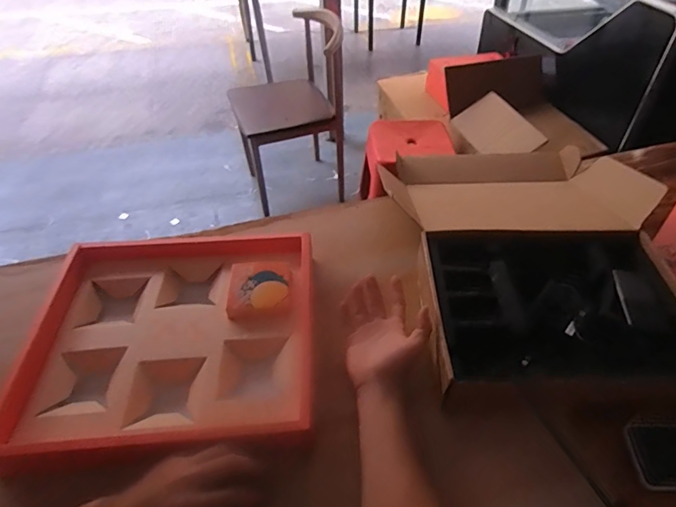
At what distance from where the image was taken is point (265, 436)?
52.9cm

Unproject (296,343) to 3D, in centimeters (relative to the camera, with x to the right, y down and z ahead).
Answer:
(-5.4, 12.2, 60.6)

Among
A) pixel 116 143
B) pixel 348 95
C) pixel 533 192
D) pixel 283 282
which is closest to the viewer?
pixel 283 282

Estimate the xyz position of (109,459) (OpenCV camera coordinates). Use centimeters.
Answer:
(-25.5, 23.2, 51.9)

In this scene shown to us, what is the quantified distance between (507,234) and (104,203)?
2014 millimetres

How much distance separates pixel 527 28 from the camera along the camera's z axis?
1.957 m

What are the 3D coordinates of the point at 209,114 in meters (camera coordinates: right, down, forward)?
(-0.763, -0.836, 2.720)

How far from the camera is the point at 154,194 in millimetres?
2200

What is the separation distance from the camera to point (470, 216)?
3.200 feet

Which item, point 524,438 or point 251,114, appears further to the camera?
point 251,114

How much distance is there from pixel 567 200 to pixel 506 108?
2.737ft

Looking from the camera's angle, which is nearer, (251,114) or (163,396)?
(163,396)

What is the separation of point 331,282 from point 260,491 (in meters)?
0.338

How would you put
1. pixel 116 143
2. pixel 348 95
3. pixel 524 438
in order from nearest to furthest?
pixel 524 438, pixel 116 143, pixel 348 95

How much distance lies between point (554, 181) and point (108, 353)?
2.923 feet

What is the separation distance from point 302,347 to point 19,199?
2173 millimetres

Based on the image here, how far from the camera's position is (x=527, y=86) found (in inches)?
74.88

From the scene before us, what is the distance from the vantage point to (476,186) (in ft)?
3.226

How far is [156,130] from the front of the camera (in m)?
2.652

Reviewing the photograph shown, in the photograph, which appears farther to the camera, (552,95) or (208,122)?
(208,122)

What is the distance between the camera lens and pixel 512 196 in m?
0.956

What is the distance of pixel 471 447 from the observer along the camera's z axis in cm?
52.6

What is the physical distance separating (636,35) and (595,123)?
0.362 m
